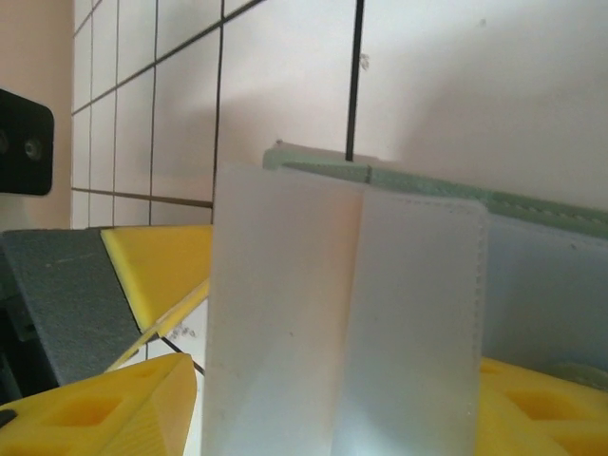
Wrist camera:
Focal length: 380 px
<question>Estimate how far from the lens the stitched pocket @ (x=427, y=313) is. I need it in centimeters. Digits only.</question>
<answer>7.2</answer>
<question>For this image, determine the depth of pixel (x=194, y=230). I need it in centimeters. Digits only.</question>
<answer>13.6</answer>
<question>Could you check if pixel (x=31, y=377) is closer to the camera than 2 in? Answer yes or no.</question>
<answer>no</answer>
